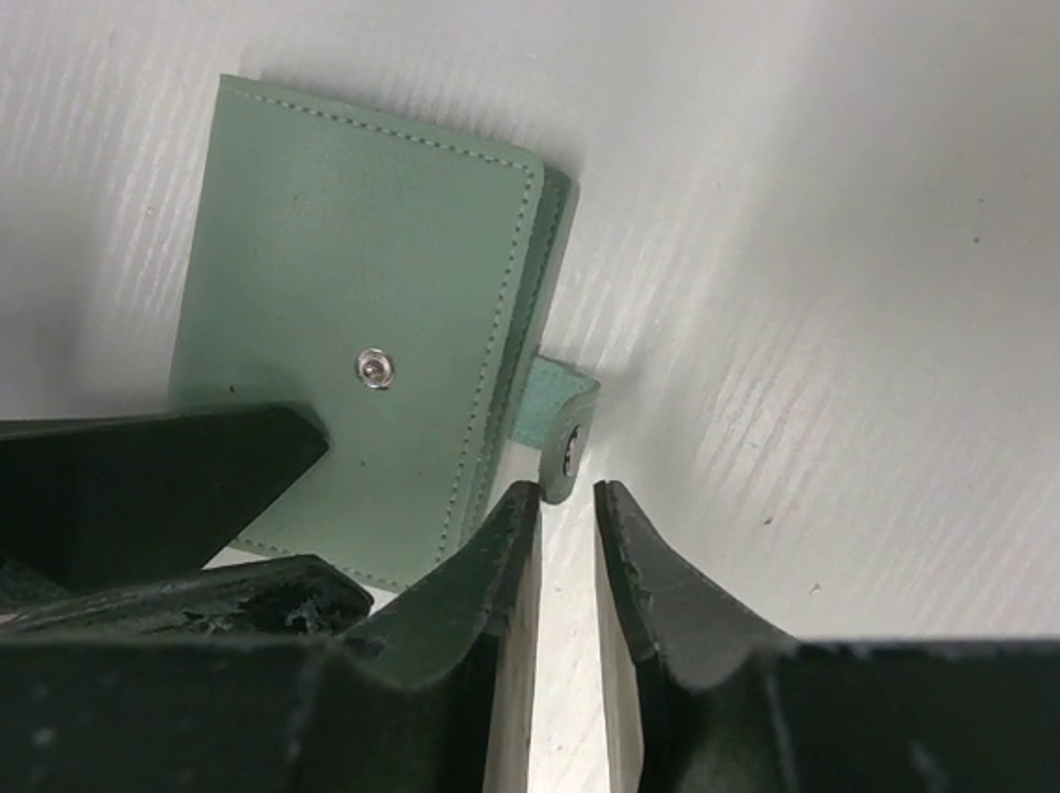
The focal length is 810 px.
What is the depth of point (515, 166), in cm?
16.4
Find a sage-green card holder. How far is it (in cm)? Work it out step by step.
Location: (382, 220)
Opposite edges: (185, 299), (522, 385)
Apparent span = √((522 - 185)² + (385 - 299)²) = 348 px
Physical span ≈ 7.9 cm
Depth = focal length · physical span / apparent span = 810 · 7.9 / 348 = 18.4 cm
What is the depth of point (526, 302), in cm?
17.6
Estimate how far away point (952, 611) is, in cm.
19.4
